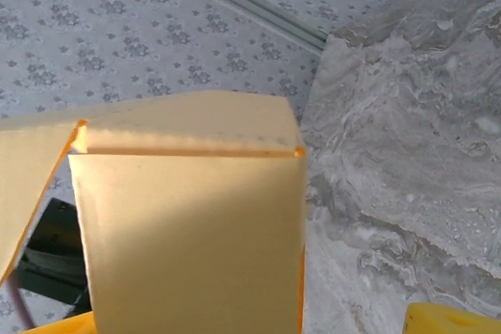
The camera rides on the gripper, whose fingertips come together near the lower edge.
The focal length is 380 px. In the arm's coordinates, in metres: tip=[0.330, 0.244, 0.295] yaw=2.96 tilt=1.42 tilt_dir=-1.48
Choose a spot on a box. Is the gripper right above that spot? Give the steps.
Box: at (192, 279)
Going straight down, the gripper lands: right of the picture
Error right in the picture ≈ 0.019 m, after correcting for the viewing angle (in raw pixels, the point is left of the landing spot)
Error up in the picture ≈ -0.005 m
Picture right, in the arm's axes = (cos(yaw), sin(yaw)) = (cos(2.96), sin(2.96)) = (-0.984, 0.181)
Picture up, in the arm's axes = (-sin(yaw), cos(yaw)) = (-0.181, -0.984)
Move = error right × picture right + error up × picture up = 0.019 × (-0.984, 0.181) + (-0.005) × (-0.181, -0.984) = (-0.018, 0.008) m
Target = tip + move = (0.330, 0.244) + (-0.018, 0.008) = (0.312, 0.252) m
Length of the move = √((-0.018)² + 0.008²) = 0.01970 m
Lined up (within 0.02 m)? 0.01970 < 0.02, so yes
